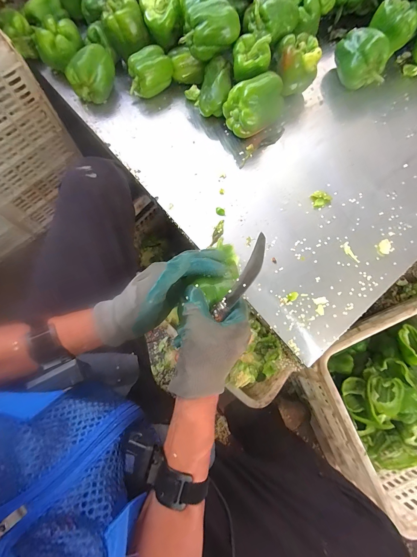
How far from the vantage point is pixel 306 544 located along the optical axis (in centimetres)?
34.8

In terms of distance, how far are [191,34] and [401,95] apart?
50.5 centimetres

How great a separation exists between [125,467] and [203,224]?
406 millimetres

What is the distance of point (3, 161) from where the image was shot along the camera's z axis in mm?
666

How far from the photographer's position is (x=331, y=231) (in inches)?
20.98

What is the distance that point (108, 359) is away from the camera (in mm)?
448

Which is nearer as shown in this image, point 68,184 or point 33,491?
point 33,491

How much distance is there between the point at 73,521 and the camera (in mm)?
240

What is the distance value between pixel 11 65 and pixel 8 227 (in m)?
0.422

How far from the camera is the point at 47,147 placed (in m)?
0.715

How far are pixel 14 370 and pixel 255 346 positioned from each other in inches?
16.38

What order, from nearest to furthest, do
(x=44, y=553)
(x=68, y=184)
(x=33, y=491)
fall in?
(x=44, y=553), (x=33, y=491), (x=68, y=184)

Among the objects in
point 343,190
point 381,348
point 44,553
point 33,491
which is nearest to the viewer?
point 44,553

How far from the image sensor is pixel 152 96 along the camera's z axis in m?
0.613

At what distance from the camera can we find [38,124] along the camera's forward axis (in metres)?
0.664

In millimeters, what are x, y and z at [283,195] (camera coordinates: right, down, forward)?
(156, -174, 561)

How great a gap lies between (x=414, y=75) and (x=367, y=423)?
84.9 cm

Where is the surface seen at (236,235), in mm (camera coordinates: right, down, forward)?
(55, -85, 532)

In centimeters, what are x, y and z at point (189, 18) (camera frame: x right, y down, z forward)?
(-3.7, -51.2, 53.1)

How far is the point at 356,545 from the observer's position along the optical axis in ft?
1.081

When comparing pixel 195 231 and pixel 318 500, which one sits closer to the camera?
pixel 318 500

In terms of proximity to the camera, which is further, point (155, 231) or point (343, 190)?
point (155, 231)

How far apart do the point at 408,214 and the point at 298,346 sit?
35.8 centimetres
